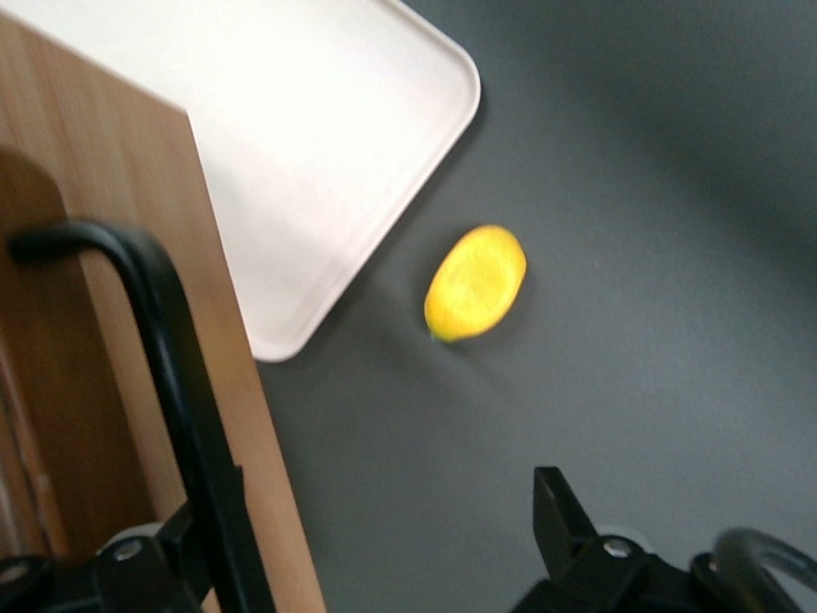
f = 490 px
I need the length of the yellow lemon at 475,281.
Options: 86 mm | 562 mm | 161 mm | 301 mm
86 mm
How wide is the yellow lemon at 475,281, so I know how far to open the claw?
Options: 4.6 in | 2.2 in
2.2 in
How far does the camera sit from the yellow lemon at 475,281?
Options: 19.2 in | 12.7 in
12.7 in
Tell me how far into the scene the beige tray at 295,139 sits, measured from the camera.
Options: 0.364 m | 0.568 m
0.364 m
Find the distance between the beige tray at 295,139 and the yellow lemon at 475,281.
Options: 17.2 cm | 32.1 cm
17.2 cm
